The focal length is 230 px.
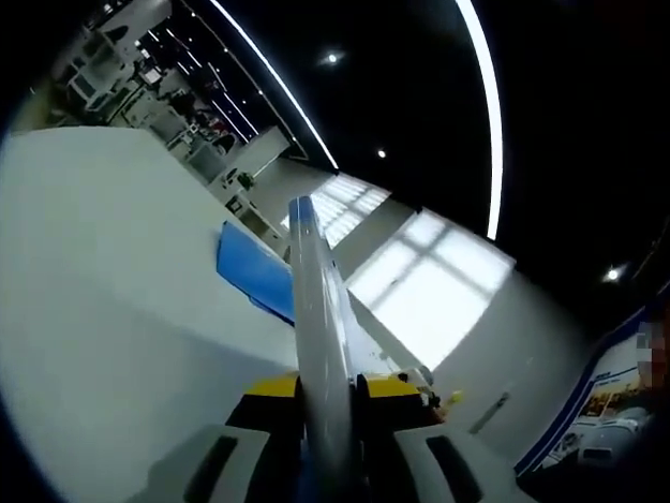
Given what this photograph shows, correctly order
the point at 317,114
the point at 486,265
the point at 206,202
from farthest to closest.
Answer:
the point at 317,114 > the point at 486,265 > the point at 206,202

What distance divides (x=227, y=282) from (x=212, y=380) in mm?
216

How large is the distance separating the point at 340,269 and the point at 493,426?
2.913m

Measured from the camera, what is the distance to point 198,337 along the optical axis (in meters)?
0.170

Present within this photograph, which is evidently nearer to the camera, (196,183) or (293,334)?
(293,334)

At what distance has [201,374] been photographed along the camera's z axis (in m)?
0.134

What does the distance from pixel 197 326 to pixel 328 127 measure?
4429 mm

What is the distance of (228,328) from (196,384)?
111 mm

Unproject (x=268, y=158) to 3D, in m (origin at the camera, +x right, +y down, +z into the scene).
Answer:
(-1.790, -2.559, 5.614)

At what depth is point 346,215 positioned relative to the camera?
4020 millimetres

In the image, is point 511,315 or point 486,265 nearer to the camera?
point 511,315

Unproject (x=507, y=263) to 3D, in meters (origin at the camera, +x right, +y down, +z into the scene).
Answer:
(2.168, 0.102, 2.236)

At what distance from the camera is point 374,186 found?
4137 millimetres

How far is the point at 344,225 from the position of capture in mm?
3880

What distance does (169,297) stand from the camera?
17.5 cm

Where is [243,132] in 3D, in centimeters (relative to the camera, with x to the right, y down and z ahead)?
(-250.7, -335.7, 531.9)

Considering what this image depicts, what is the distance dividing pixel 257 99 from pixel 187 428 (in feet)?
20.761

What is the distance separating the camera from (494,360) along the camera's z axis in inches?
68.38

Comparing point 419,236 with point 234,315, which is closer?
point 234,315

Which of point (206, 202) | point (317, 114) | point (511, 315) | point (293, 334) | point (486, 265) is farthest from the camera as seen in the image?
point (317, 114)

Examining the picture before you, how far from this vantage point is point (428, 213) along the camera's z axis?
3245 mm

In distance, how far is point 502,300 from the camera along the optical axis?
80.55 inches

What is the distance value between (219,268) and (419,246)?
9.874 ft
